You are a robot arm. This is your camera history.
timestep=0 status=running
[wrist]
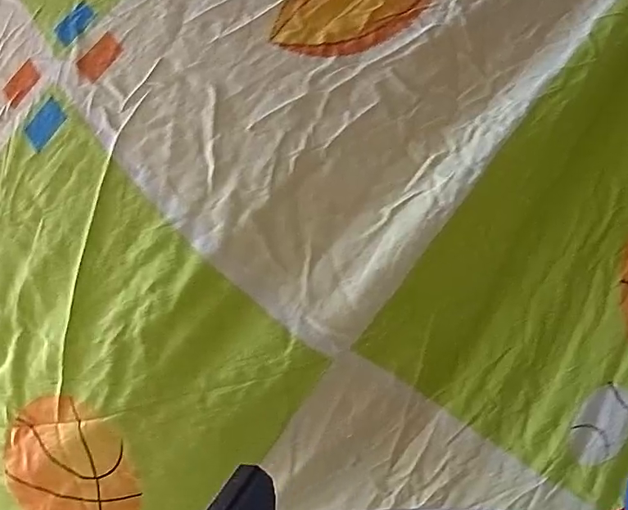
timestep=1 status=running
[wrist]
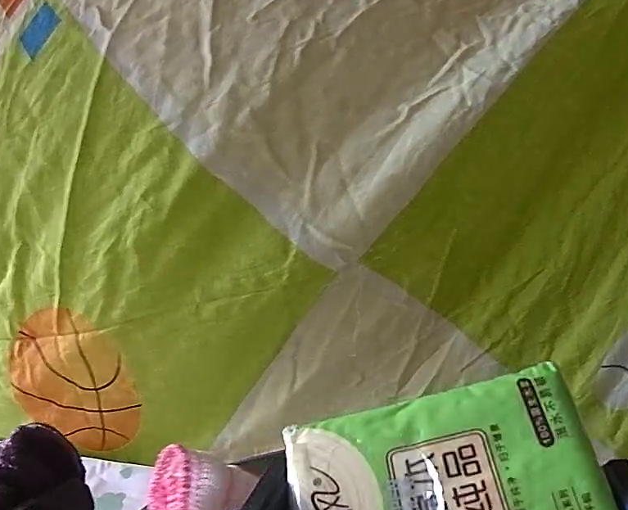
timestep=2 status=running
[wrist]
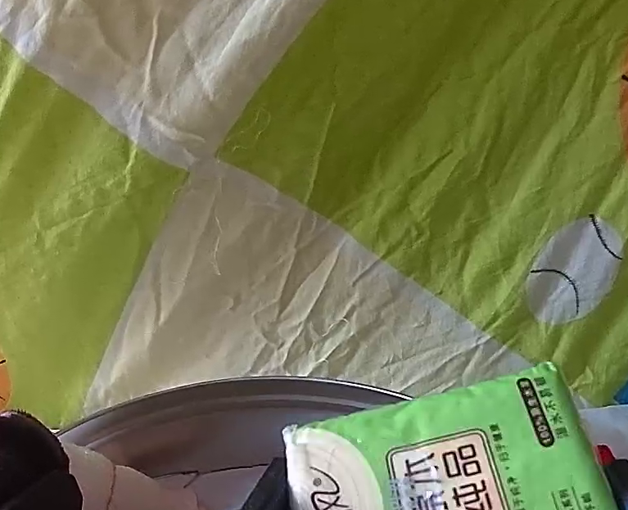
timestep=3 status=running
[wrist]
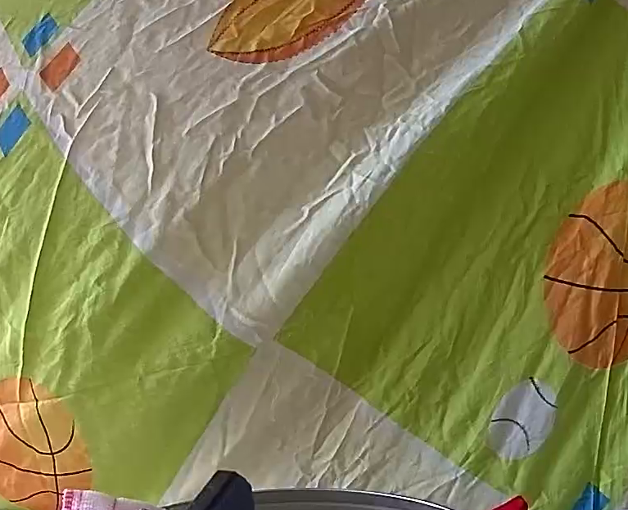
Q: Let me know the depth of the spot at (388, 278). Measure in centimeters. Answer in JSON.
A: {"answer_cm": 39.8}
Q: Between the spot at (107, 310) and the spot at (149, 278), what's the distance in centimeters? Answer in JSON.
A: {"answer_cm": 4.6}
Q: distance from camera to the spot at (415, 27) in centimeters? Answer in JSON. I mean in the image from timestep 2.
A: {"answer_cm": 23.9}
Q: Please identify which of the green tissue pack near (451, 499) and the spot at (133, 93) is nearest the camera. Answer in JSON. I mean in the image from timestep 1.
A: {"answer": "green tissue pack near (451, 499)"}
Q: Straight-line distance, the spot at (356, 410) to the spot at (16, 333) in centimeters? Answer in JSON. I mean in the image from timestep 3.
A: {"answer_cm": 31.9}
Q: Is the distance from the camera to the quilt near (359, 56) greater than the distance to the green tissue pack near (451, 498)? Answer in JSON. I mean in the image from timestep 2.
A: {"answer": true}
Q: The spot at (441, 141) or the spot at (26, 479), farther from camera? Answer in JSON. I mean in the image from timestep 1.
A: {"answer": "spot at (441, 141)"}
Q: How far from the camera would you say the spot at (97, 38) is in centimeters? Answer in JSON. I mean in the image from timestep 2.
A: {"answer_cm": 23.4}
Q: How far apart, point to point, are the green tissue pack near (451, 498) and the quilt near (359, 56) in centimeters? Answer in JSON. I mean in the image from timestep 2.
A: {"answer_cm": 21.6}
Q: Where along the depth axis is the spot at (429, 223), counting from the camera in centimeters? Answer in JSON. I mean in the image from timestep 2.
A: {"answer_cm": 28.0}
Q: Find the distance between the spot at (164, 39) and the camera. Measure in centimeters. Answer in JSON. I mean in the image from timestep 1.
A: {"answer_cm": 32.6}
